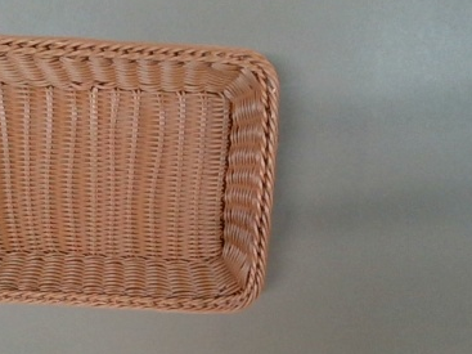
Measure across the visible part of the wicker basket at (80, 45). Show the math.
Actual size: about 24.4 cm
Edges: (72, 302), (85, 40)
Size in pixels = sqrt((85 - 72)^2 + (302 - 40)^2) = 262 px
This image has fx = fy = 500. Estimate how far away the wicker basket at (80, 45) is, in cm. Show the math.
Depth = focal length * actual size / size in pixels = 500 * 24.4 / 262 = 46.6 cm
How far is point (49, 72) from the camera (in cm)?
47.0
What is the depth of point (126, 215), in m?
0.528
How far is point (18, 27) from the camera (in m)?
0.484
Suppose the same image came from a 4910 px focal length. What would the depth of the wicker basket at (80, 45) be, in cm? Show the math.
Depth = focal length * actual size / size in pixels = 4910 * 24.4 / 262 = 457.3 cm
